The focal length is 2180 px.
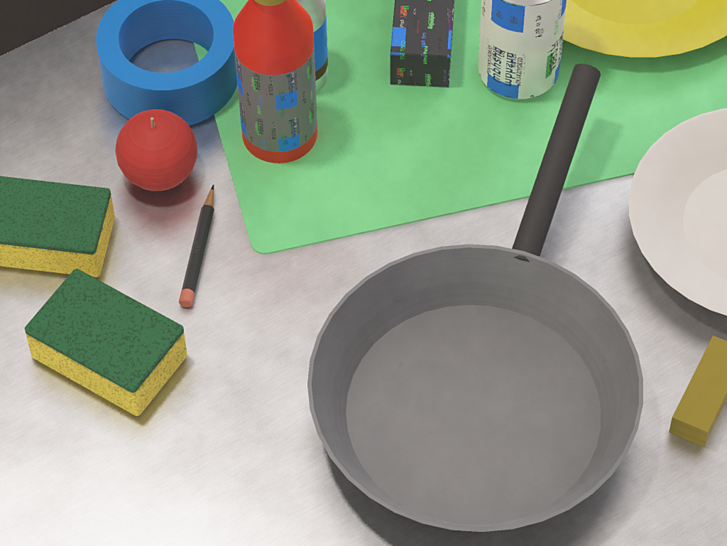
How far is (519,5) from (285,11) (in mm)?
185

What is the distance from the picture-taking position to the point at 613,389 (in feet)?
5.20

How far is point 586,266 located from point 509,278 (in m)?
0.07

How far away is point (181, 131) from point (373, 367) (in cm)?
24.0

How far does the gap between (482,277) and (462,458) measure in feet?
0.48

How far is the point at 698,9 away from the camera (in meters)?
1.80

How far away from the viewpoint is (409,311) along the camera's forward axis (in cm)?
163.7

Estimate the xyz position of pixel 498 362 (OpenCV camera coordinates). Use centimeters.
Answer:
(10.0, 6.6, 161.7)

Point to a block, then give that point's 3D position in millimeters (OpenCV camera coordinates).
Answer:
(703,396), at (246, 89, 1579)

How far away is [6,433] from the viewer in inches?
62.65

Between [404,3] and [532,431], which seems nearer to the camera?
[532,431]

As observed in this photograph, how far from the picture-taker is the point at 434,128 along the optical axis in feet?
5.72

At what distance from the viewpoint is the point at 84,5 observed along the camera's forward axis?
6.898 ft

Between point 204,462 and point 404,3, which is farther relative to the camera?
point 404,3

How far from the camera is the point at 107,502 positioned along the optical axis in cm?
155.9

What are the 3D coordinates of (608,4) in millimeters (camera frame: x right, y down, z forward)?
(203, -222, 1811)

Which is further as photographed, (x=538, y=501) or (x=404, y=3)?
(x=404, y=3)

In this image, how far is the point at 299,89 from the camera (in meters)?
1.66
